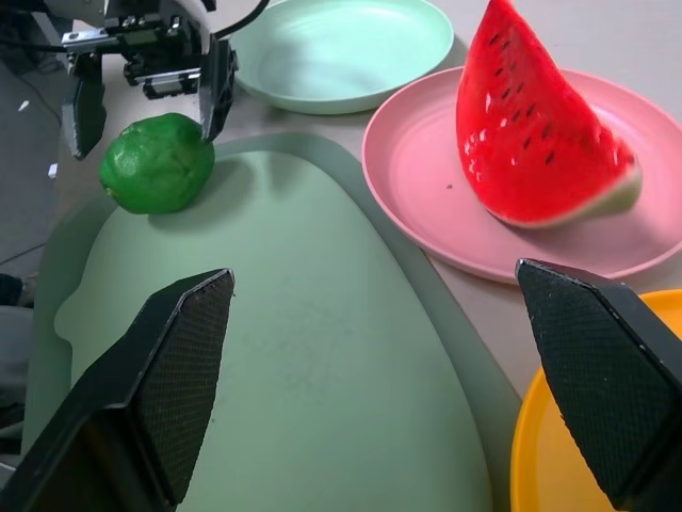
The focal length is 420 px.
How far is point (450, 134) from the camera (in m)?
0.291
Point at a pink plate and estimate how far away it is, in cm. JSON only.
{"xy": [427, 180], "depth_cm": 26.8}
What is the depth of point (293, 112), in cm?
33.0
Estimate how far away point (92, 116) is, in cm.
27.5
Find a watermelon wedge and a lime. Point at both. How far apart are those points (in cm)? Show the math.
Watermelon wedge: pixel (537, 133), depth ≈ 20.6 cm
Lime: pixel (159, 165), depth ≈ 24.5 cm
Offset across the image ≈ 20.3 cm
Depth offset = 24.5 − 20.6 = 3.9 cm
Straight-line distance = √(offset across the image² + depth offset²) = √(20.3² + 3.9²) = 20.7 cm
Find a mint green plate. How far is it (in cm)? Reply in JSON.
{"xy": [341, 48], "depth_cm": 38.2}
